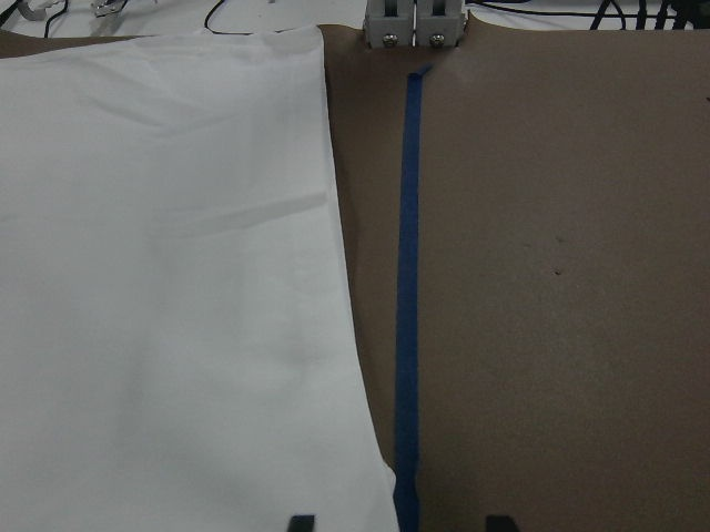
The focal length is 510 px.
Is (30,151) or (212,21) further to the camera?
(212,21)

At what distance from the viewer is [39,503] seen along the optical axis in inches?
8.04

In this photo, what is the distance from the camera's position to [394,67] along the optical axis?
36.0 centimetres

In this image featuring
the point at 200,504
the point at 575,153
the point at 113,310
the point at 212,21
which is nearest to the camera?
the point at 200,504

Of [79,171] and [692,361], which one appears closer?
[692,361]

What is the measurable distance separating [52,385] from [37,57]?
0.295 m

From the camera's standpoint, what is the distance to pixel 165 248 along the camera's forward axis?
0.280 metres

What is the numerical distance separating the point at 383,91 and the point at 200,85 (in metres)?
0.131

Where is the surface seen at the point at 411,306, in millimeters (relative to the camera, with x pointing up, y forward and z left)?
(-21, 250, -27)

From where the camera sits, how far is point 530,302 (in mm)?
247

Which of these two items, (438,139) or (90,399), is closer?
(90,399)

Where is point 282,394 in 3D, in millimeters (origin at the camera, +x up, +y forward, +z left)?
(-57, 227, 33)

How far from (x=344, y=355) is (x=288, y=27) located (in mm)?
489

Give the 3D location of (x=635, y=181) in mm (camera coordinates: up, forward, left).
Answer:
(47, 287, -156)

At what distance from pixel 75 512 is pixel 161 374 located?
2.45 inches

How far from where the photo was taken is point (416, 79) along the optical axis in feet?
1.154

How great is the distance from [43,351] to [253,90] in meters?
0.213

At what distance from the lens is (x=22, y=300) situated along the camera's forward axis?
0.873ft

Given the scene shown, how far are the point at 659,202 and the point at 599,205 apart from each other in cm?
3.2

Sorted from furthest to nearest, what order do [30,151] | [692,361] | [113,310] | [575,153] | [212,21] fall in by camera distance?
[212,21], [30,151], [575,153], [113,310], [692,361]

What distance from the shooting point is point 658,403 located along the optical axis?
0.705 feet

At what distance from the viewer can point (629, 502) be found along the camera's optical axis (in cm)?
19.4

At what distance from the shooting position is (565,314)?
24.2 cm
